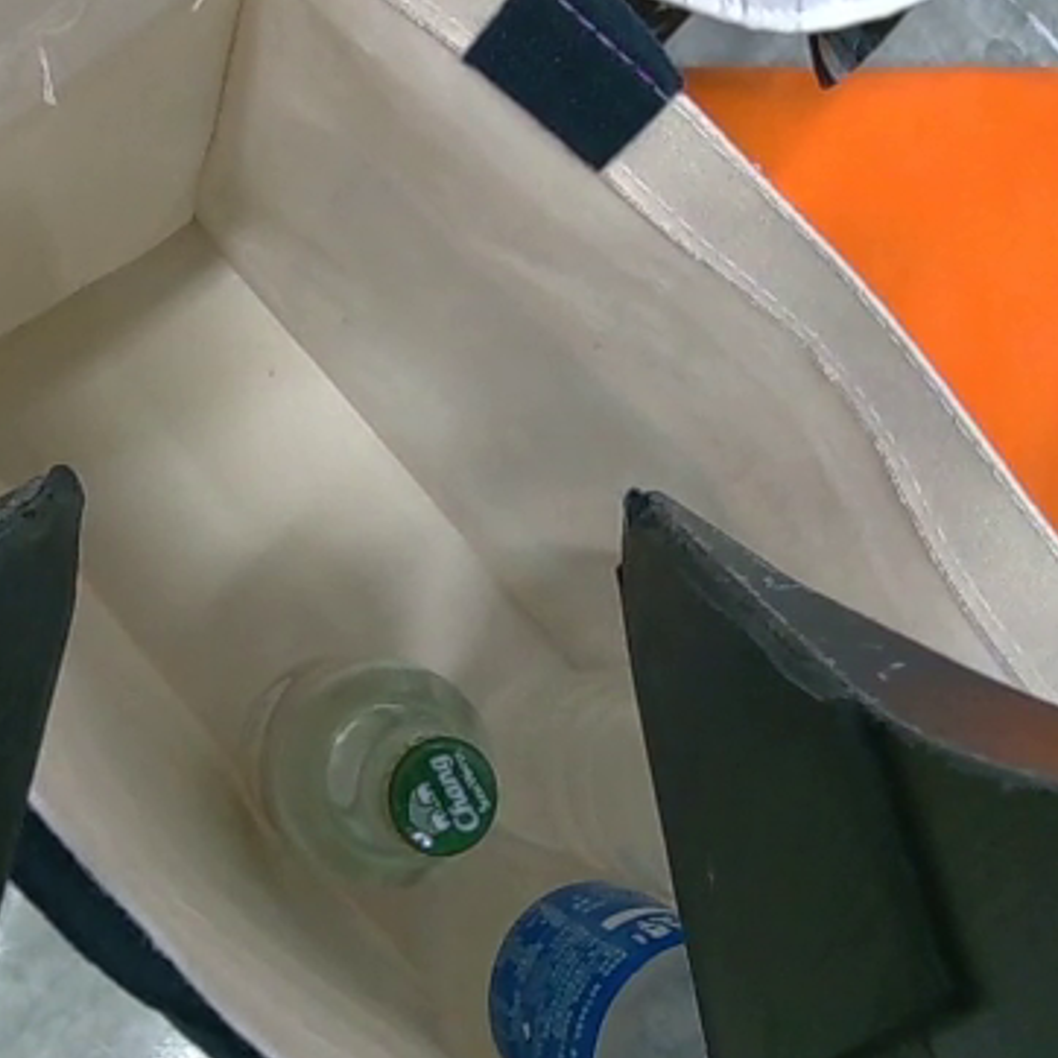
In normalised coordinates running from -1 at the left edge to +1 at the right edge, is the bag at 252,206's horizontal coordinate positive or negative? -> negative
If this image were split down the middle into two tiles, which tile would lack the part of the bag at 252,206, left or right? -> right
